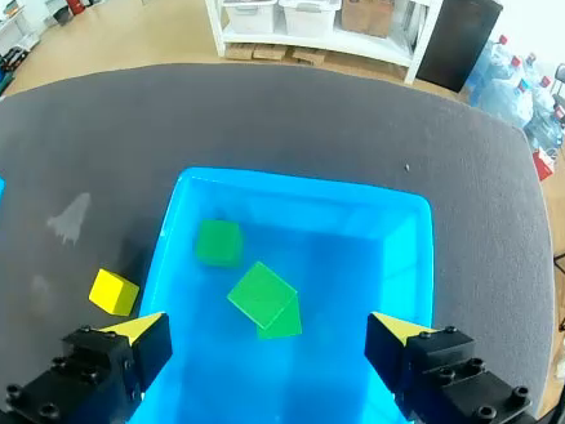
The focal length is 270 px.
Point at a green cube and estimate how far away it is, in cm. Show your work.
Location: (219, 246)
Opposite edges: (217, 266), (222, 221)
Apparent span = sqrt((222 - 217)^2 + (266 - 221)^2) = 45 px
Real span ≈ 3.5 cm
Distance = focal length * real span / apparent span = 270 * 3.5 / 45 = 21.0 cm
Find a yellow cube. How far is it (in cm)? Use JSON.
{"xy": [112, 291], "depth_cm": 18.9}
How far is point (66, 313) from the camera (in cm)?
21.1
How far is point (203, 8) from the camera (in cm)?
173.7
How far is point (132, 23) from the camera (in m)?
1.750
